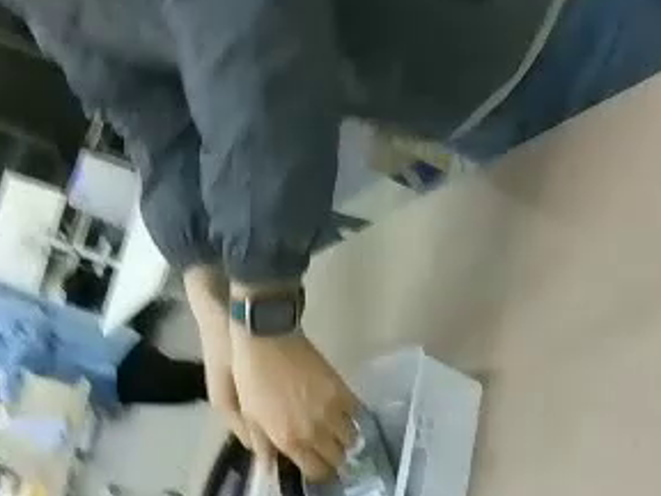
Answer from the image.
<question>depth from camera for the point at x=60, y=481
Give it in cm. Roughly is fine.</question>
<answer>The depth is 233 cm.</answer>
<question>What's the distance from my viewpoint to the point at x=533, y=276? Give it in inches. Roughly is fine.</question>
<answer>Estimated at 27 in.</answer>
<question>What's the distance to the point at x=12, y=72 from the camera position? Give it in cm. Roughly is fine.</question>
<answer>It's 597 cm away.</answer>
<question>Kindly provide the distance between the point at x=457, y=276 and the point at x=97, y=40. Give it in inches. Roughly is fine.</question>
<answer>~17 in</answer>
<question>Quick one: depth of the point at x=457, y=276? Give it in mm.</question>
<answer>790 mm from the camera.</answer>
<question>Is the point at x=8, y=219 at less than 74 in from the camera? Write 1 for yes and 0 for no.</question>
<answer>0</answer>
